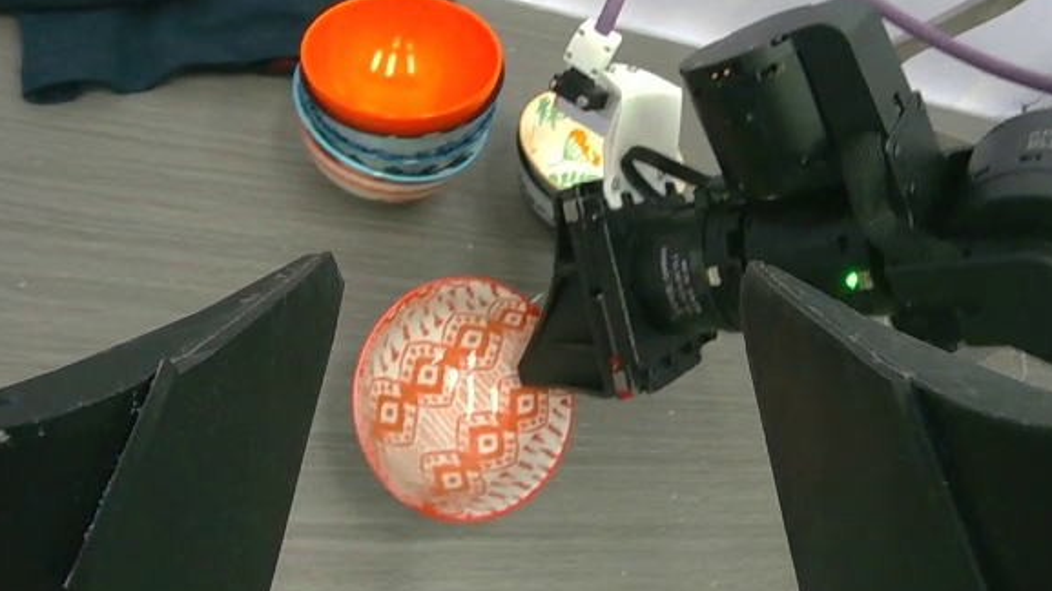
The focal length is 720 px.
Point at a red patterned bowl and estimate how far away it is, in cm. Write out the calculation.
Pixel: (462, 440)
Opposite edges: (414, 291), (504, 512)
Size in pixels = sqrt((504 - 414)^2 + (512 - 291)^2) = 239 px
Physical size: about 11.8 cm
Distance = focal length * physical size / size in pixels = 720 * 11.8 / 239 = 35.5 cm
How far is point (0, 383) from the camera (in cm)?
34.0
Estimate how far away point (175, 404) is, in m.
0.08
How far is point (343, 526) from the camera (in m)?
0.35
